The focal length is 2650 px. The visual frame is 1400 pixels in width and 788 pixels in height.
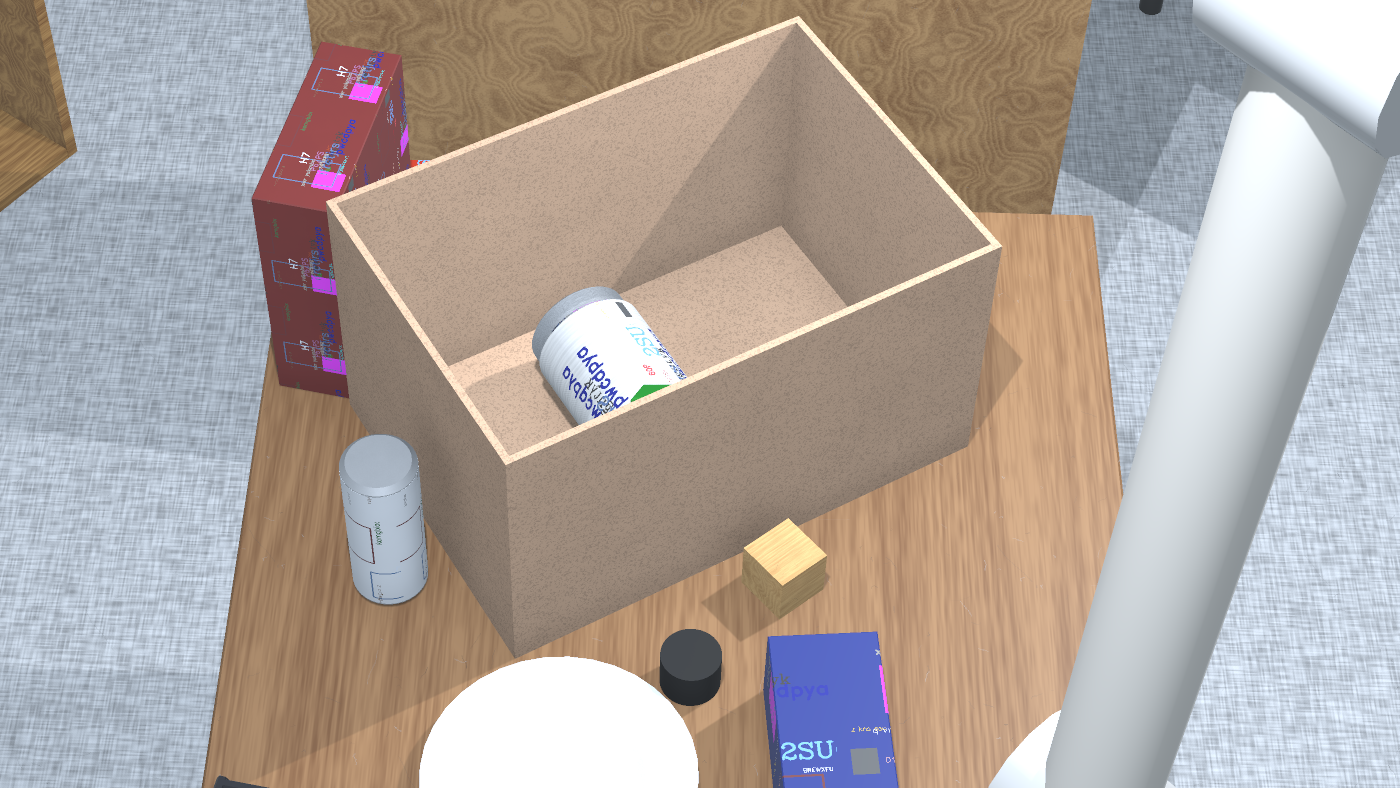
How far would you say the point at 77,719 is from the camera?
8.385ft

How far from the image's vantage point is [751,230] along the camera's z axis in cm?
207.7

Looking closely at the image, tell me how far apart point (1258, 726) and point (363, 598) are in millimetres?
1083

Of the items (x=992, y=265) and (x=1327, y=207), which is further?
(x=992, y=265)

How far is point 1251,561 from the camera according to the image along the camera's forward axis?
106.81 inches

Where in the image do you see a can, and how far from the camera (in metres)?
(384,518), 1.776 metres

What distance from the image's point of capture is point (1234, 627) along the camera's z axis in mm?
2661

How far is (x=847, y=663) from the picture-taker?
175.8 cm

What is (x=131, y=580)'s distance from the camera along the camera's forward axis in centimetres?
266.0

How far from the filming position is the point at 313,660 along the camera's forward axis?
1828 mm

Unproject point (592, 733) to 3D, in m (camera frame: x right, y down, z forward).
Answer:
(-0.073, 0.230, 1.792)

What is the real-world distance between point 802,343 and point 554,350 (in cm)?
24.7

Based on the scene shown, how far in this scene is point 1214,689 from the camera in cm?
261.3

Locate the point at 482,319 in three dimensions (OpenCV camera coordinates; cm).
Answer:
(-16.2, -5.6, 197.5)

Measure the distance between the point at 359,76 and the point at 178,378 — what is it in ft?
3.282

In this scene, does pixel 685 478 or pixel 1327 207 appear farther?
pixel 685 478

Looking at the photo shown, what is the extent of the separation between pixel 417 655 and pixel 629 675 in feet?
0.493

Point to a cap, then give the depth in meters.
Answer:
[690, 667], 1.795 meters

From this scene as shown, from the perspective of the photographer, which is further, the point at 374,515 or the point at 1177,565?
the point at 374,515
